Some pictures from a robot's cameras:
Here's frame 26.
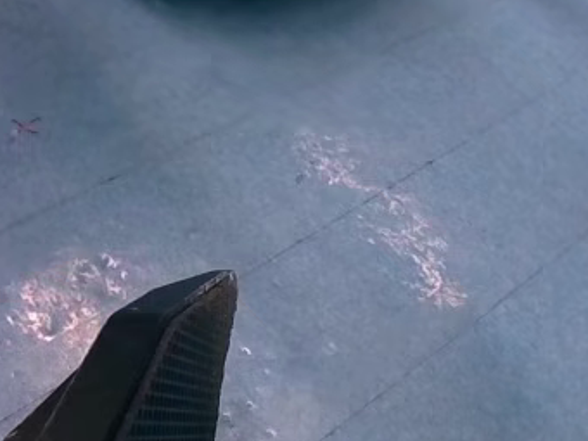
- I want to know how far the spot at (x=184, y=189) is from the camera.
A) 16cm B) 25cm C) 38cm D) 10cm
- A) 16cm
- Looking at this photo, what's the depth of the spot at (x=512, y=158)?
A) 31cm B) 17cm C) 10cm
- B) 17cm
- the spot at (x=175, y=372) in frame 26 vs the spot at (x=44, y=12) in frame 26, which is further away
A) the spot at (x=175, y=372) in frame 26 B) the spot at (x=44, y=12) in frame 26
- B) the spot at (x=44, y=12) in frame 26
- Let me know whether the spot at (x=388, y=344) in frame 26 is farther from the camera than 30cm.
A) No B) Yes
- A) No
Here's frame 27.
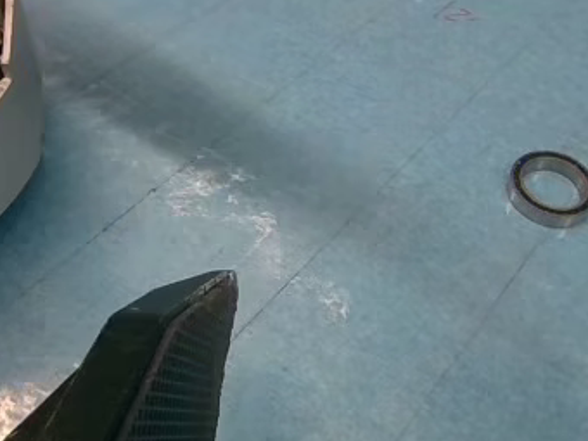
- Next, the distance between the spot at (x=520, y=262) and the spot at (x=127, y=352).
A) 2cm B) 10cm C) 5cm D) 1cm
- B) 10cm
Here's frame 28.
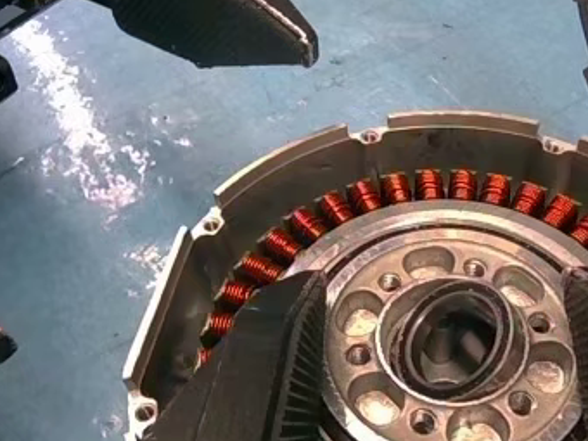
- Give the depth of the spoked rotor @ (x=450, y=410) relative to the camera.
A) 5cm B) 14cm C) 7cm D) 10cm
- D) 10cm
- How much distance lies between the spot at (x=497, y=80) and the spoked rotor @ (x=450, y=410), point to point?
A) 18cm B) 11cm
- B) 11cm
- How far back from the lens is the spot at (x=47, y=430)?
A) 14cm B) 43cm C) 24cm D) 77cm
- A) 14cm
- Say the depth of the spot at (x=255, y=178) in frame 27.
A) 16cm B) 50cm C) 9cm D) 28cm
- A) 16cm
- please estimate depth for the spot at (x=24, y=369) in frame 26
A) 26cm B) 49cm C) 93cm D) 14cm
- D) 14cm
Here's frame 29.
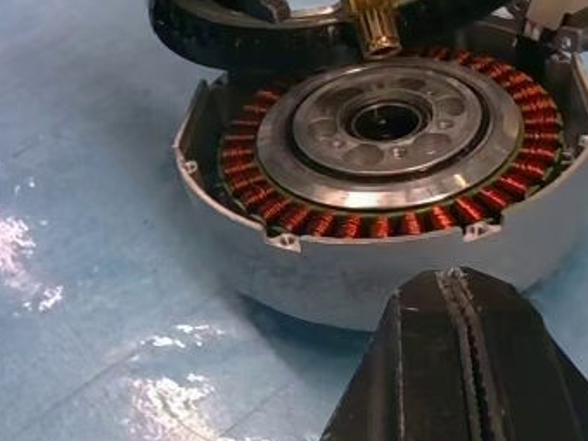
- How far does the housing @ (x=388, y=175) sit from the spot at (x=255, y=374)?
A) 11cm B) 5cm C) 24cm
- B) 5cm
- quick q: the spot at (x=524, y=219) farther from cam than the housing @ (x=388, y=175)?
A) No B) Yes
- A) No
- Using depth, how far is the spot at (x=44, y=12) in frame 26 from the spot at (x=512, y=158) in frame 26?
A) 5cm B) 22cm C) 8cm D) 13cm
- D) 13cm
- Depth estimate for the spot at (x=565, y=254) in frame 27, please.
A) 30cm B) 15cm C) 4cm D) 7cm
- B) 15cm
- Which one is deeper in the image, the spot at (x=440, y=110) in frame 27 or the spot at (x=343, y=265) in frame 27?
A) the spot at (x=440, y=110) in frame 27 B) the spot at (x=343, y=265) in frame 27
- A) the spot at (x=440, y=110) in frame 27
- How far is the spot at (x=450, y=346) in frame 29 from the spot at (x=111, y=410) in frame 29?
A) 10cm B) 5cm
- A) 10cm
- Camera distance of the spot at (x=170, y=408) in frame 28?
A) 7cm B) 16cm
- A) 7cm
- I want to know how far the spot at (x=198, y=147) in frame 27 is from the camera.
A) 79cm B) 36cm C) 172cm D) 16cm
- D) 16cm
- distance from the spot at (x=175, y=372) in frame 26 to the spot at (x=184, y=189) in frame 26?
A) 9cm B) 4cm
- A) 9cm
